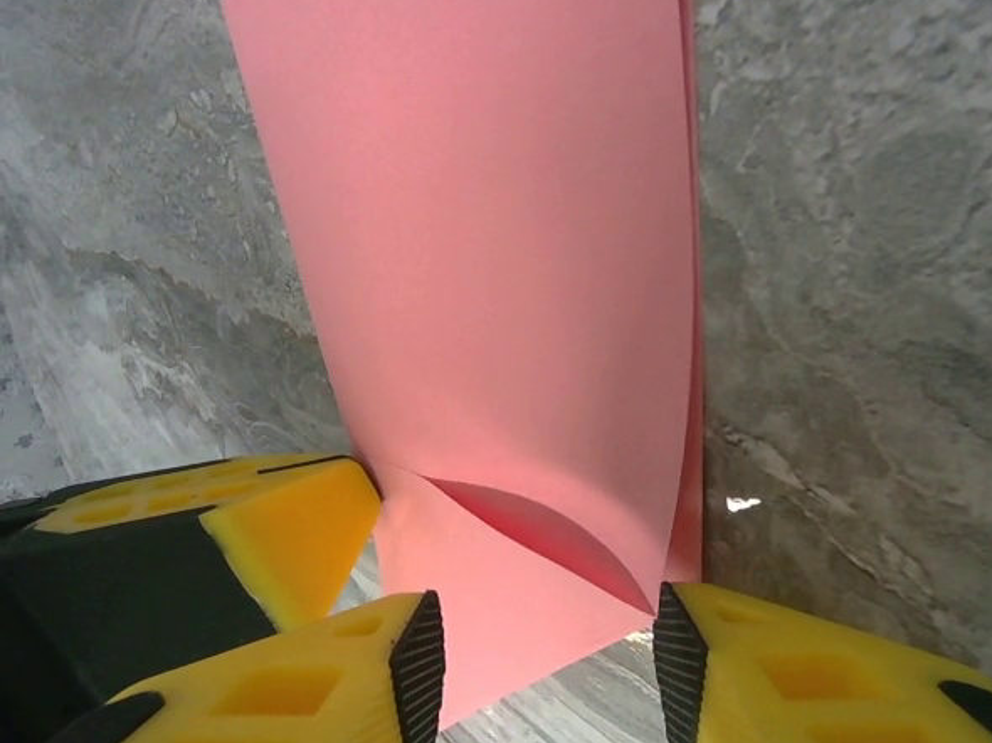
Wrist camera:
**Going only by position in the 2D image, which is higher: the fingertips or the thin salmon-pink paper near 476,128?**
The thin salmon-pink paper near 476,128

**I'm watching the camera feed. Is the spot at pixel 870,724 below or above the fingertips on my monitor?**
Below

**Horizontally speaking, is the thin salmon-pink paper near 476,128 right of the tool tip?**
No

